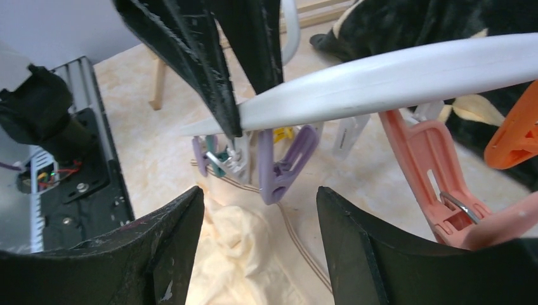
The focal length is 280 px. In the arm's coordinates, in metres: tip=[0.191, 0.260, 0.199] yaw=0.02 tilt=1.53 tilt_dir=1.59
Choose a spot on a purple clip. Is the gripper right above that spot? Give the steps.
Purple clip: pixel (285, 162)
Going straight down, the gripper lands at: (261, 192)
Error right in the image ≈ 0.014 m
Error up in the image ≈ 0.021 m
Image right, in the arm's axes = (cos(yaw), sin(yaw)) = (cos(0.02), sin(0.02)) = (1.000, 0.020)
Image up, in the arm's axes = (-sin(yaw), cos(yaw)) = (-0.020, 1.000)
Move = error right * image right + error up * image up = 0.014 * (1.000, 0.020) + 0.021 * (-0.020, 1.000) = (0.014, 0.021) m
Goal = tip + move = (0.191, 0.260) + (0.014, 0.021) = (0.205, 0.281) m
Length of the move = sqrt(0.014^2 + 0.021^2) = 0.025 m
Lined up (within 0.02 m)? 0.025 >= 0.02, so no
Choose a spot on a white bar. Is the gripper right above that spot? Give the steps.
White bar: pixel (394, 73)
Going straight down, the gripper lands at: (261, 192)
Error right in the image ≈ 0.043 m
Error up in the image ≈ -0.026 m (measured in the arm's xy plane; from this camera angle, the point appears above the landing spot)
Image right, in the arm's axes = (cos(yaw), sin(yaw)) = (cos(0.02), sin(0.02)) = (1.000, 0.020)
Image up, in the arm's axes = (-sin(yaw), cos(yaw)) = (-0.020, 1.000)
Move = error right * image right + error up * image up = 0.043 * (1.000, 0.020) + (-0.026) * (-0.020, 1.000) = (0.044, -0.025) m
Goal = tip + move = (0.191, 0.260) + (0.044, -0.025) = (0.235, 0.235) m
Length of the move = sqrt(0.044^2 + (-0.025)^2) = 0.051 m
Lined up (within 0.02 m)? 0.051 >= 0.02, so no
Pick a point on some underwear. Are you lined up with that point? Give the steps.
Underwear: pixel (241, 254)
Going straight down, the gripper lands at: (261, 192)
Error right in the image ≈ -0.047 m
Error up in the image ≈ 0.020 m (measured in the arm's xy plane; from this camera angle, the point appears below the landing spot)
Image right, in the arm's axes = (cos(yaw), sin(yaw)) = (cos(0.02), sin(0.02)) = (1.000, 0.020)
Image up, in the arm's axes = (-sin(yaw), cos(yaw)) = (-0.020, 1.000)
Move = error right * image right + error up * image up = -0.047 * (1.000, 0.020) + 0.020 * (-0.020, 1.000) = (-0.047, 0.019) m
Goal = tip + move = (0.191, 0.260) + (-0.047, 0.019) = (0.144, 0.279) m
Length of the move = sqrt((-0.047)^2 + 0.019^2) = 0.051 m
Lined up (within 0.02 m)? 0.051 >= 0.02, so no
